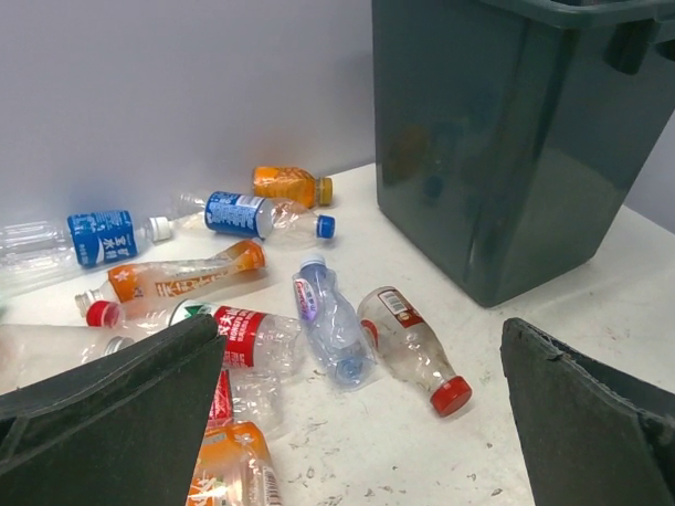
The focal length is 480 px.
Measured at the fingertips, my distance to the crushed orange bottle at (230, 475) is 0.276 m.
